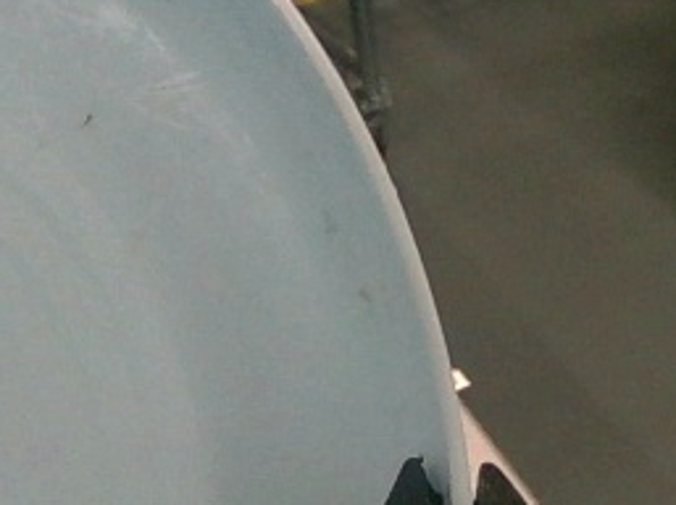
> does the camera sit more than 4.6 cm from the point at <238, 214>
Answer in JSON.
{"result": true}
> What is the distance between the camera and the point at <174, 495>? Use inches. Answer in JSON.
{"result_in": 4.7}
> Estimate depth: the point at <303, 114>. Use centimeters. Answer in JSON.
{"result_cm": 10.1}
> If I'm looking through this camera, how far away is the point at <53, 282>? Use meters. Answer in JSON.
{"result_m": 0.125}
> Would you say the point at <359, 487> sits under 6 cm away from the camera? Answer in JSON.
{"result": false}
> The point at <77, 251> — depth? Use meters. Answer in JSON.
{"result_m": 0.124}
